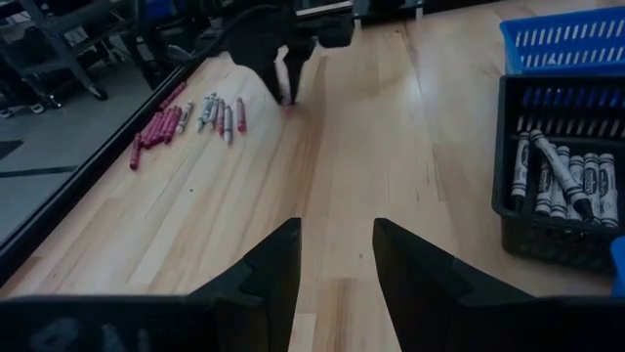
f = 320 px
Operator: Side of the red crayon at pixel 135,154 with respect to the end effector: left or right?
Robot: That's left.
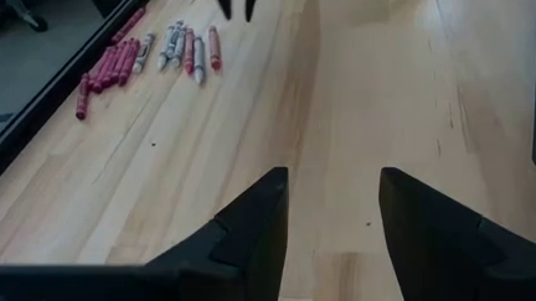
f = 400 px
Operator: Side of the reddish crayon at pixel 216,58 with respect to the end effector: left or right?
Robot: That's left.
